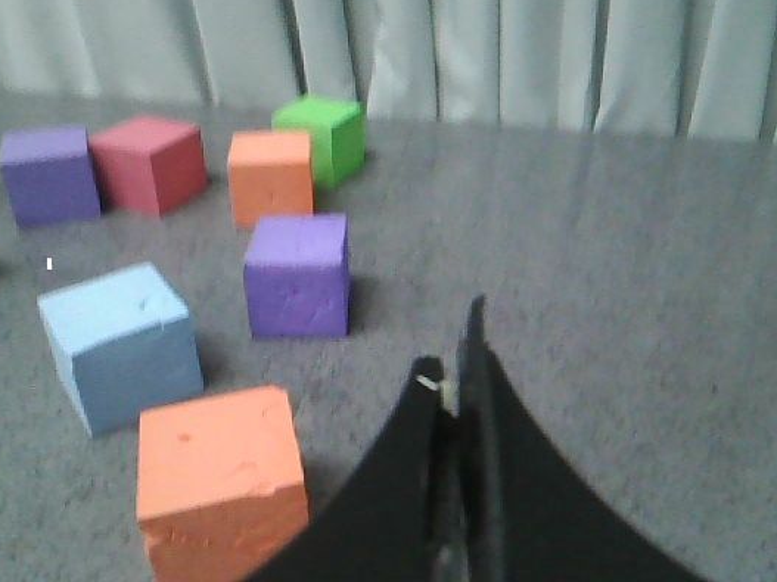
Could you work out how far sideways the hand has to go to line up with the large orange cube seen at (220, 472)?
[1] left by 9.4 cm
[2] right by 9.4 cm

[1]

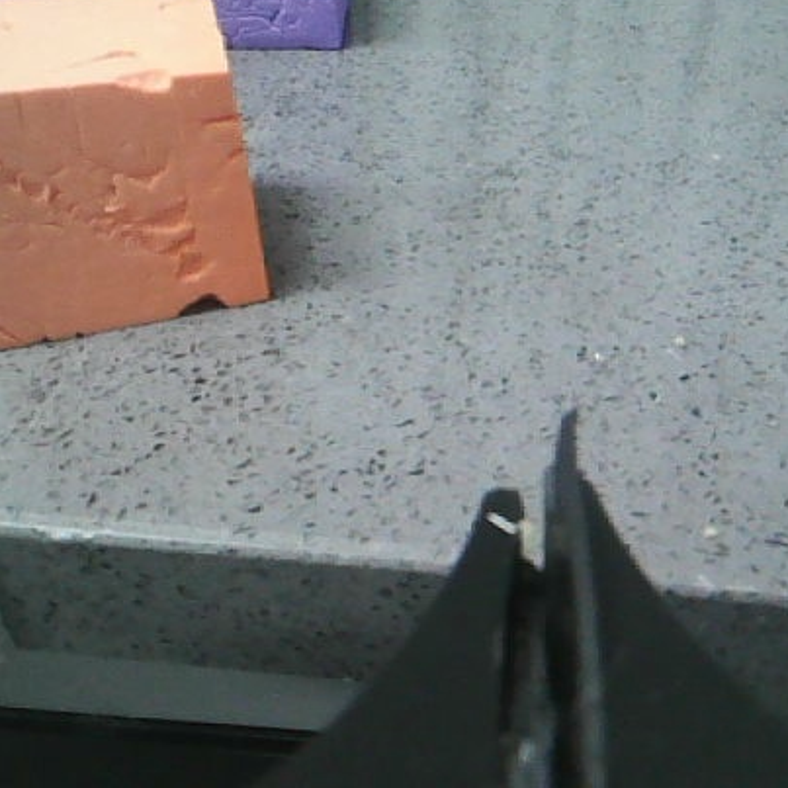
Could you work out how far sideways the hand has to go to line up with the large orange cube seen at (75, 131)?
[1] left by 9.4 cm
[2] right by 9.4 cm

[1]

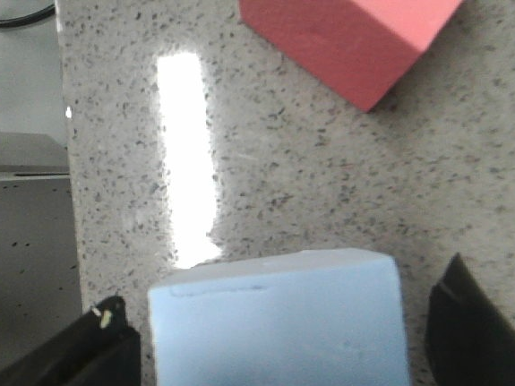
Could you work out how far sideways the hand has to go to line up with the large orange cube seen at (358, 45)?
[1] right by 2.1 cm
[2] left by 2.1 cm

[1]

